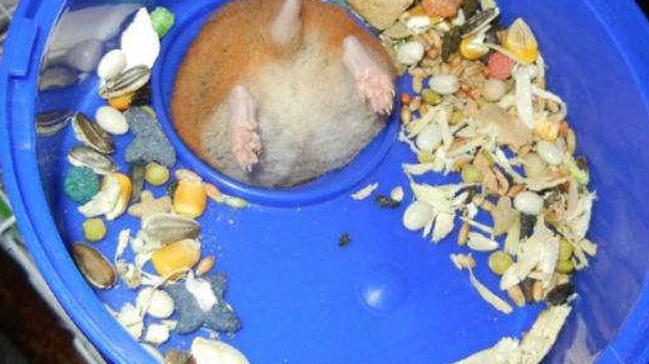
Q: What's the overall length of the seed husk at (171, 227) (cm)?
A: It's about 1.5 cm long.
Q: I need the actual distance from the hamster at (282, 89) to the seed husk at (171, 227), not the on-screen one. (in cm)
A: About 4.8 cm apart.
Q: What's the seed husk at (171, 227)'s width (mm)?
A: It measures about 8 mm.
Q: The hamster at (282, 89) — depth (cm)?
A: 33.8 cm from the camera.
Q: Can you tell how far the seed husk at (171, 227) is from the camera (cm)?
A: I'd say 32.3 cm.
